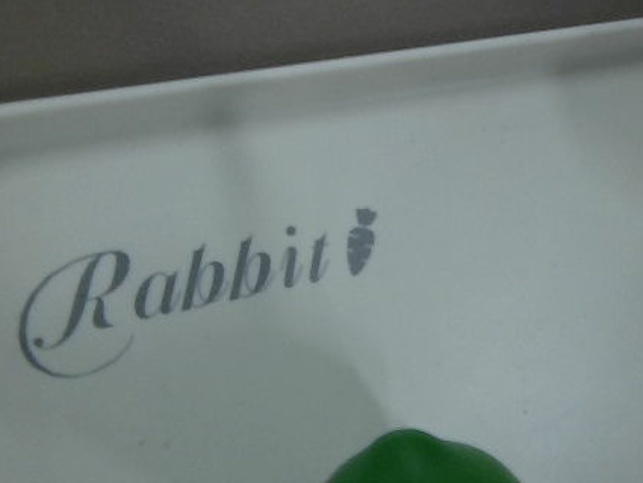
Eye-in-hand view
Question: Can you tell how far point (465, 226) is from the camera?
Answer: 18.7 cm

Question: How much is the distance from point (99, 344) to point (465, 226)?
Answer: 9.6 cm

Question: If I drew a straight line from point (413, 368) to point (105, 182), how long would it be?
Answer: 9.1 cm

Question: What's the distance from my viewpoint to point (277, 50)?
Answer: 17.7 cm

